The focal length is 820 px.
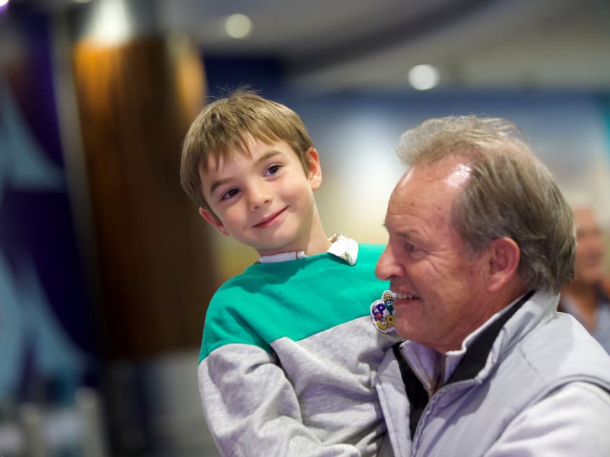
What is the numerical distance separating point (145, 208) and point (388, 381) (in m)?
4.84

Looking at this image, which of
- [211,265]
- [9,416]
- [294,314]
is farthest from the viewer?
[211,265]

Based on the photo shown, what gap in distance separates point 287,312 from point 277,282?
6 cm

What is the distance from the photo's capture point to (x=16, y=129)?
6.06 metres

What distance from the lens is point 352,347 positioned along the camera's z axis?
142 centimetres

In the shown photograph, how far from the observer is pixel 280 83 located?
5795 mm

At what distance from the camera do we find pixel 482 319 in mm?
1371

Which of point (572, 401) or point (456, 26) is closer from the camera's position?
point (572, 401)

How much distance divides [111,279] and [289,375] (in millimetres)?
5092

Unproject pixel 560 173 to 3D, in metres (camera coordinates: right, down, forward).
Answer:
(1.50, -0.33, 4.83)

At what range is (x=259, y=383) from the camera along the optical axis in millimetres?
1323

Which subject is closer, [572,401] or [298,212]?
[572,401]

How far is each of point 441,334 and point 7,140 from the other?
17.4 ft

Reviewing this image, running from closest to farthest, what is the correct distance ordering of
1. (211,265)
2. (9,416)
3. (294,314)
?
(294,314)
(9,416)
(211,265)

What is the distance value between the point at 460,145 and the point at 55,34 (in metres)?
5.63

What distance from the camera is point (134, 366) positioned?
624cm

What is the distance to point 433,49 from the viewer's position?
5399mm

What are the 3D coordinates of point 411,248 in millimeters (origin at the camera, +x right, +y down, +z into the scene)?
(175, 33, 1346)

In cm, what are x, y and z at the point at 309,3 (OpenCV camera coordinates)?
(3, -158, 571)

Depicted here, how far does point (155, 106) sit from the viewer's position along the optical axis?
598cm

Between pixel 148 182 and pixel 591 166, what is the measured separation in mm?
3089

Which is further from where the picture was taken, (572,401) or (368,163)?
(368,163)

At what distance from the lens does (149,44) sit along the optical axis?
6016mm
